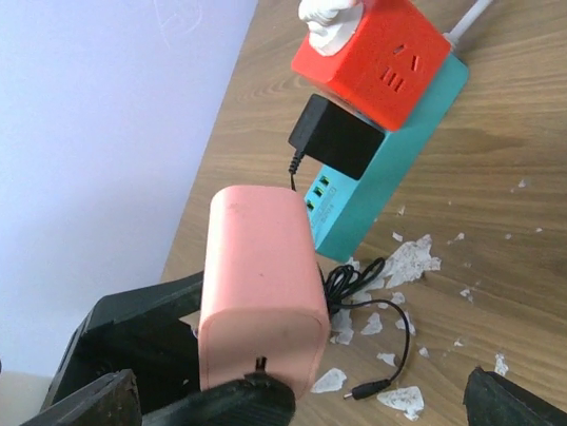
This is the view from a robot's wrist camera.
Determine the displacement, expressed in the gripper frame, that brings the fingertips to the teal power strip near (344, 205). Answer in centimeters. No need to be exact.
3 to the right, then 2 down, then 20 forward
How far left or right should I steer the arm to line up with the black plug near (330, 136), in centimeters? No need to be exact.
2 to the right
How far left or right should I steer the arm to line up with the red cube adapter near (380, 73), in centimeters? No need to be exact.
4 to the right
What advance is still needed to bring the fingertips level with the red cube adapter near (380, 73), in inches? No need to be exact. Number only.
7
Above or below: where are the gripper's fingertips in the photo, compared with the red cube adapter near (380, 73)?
below
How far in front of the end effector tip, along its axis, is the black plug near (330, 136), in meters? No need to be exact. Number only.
0.19
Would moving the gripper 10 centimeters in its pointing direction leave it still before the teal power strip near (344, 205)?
yes
